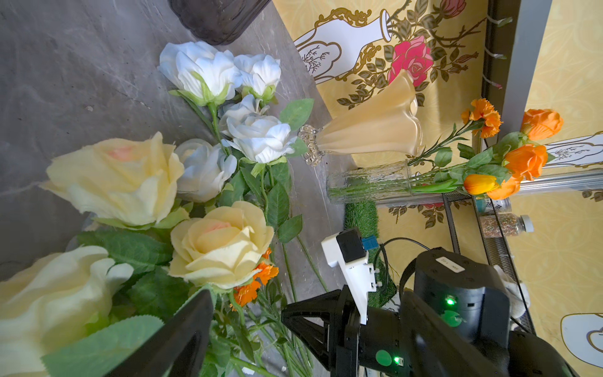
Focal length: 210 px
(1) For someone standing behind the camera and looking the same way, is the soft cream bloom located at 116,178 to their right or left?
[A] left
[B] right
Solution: A
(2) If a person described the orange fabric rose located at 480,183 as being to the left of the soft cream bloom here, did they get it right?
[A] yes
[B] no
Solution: B
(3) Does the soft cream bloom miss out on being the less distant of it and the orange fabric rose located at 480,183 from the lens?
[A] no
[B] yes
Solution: A
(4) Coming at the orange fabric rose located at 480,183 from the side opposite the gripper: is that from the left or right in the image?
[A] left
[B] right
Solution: B
